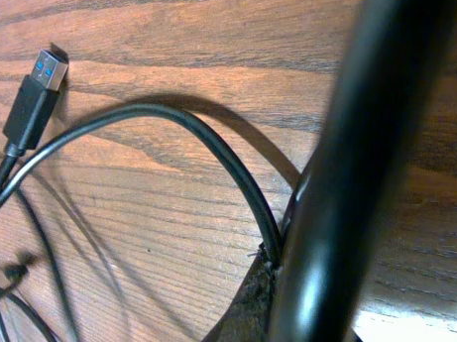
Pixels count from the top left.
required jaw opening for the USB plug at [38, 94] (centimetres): 1.6
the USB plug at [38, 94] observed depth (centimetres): 12.9
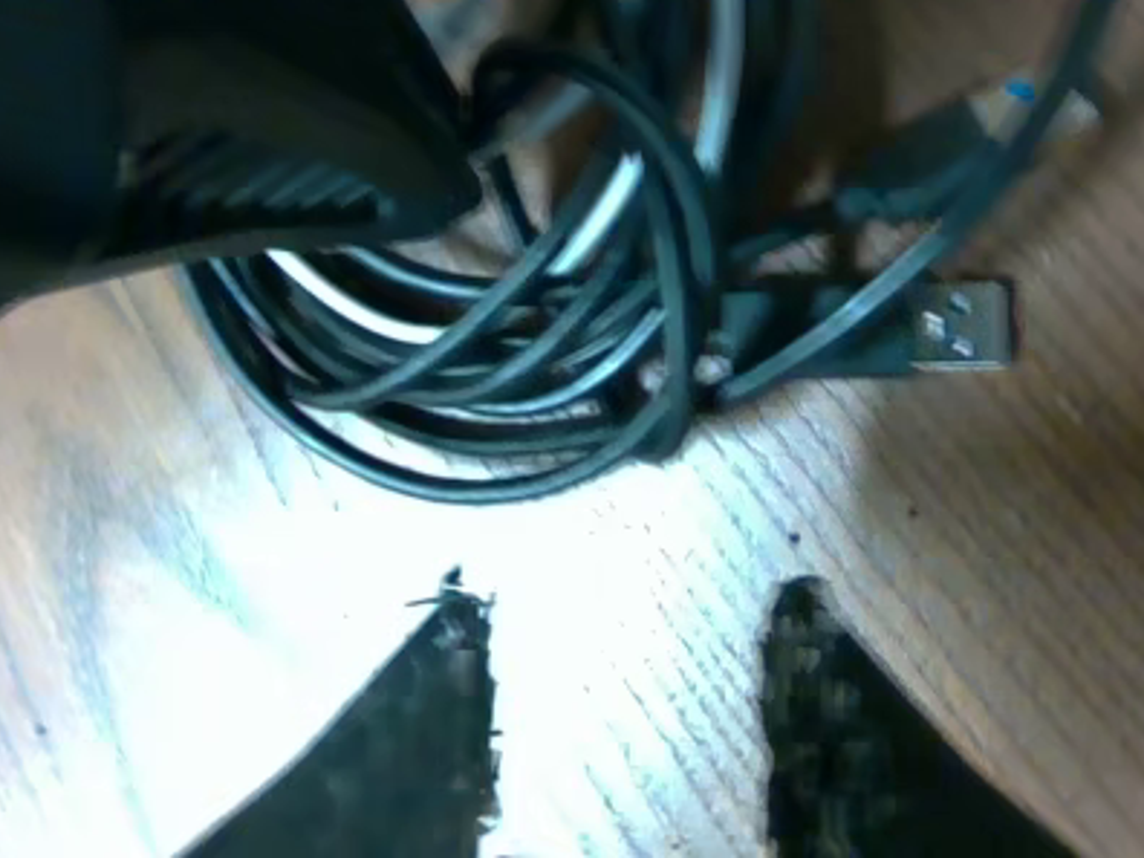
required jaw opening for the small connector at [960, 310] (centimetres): 1.4
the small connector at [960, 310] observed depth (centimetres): 13.5
